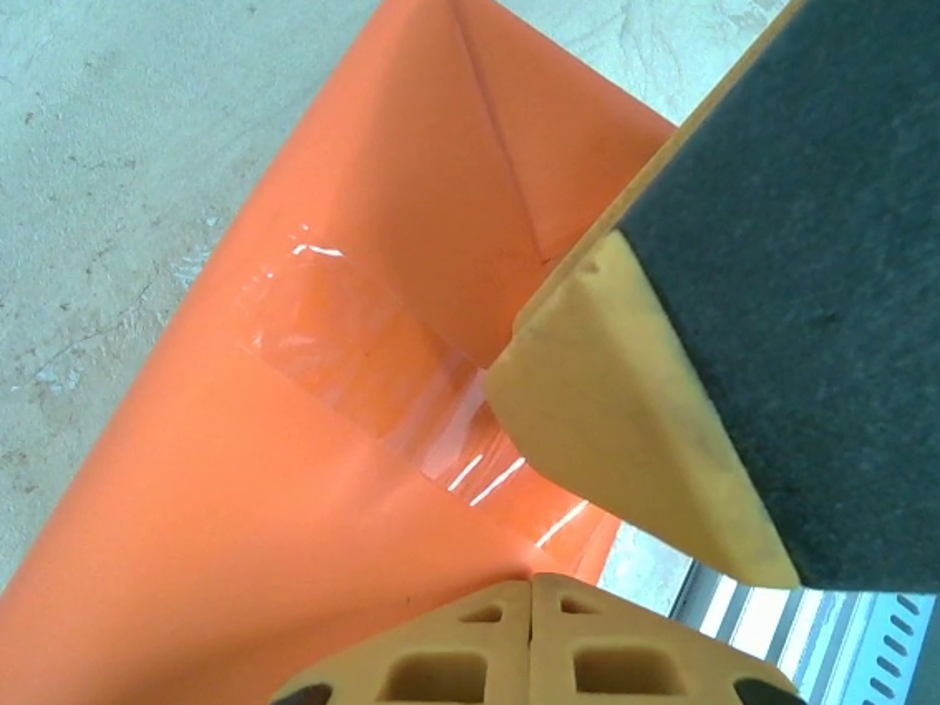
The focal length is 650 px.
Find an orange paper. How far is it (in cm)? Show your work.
Location: (304, 480)
Opposite edges: (166, 333), (549, 569)
Size in the image = sqrt((549 - 166)^2 + (569 - 333)^2) = 450 px
Real size ≈ 6.2 cm
Distance from the camera = focal length * real size / size in the image = 650 * 6.2 / 450 = 9.0 cm
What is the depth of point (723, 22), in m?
0.335
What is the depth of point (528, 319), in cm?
6.9
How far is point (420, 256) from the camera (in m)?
0.092
